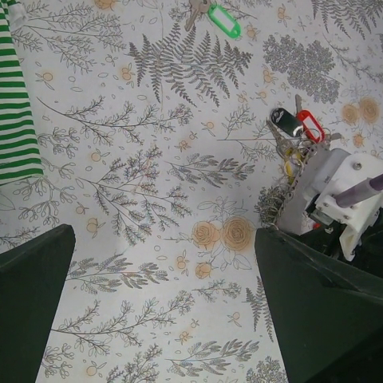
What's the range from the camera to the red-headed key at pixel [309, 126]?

41.8 cm

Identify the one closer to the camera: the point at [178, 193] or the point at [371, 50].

the point at [178, 193]

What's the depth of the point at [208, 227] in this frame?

34.3 cm

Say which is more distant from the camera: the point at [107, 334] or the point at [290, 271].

the point at [107, 334]

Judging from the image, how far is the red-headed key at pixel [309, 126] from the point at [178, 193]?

20.8 cm

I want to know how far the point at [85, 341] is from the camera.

27.9 cm

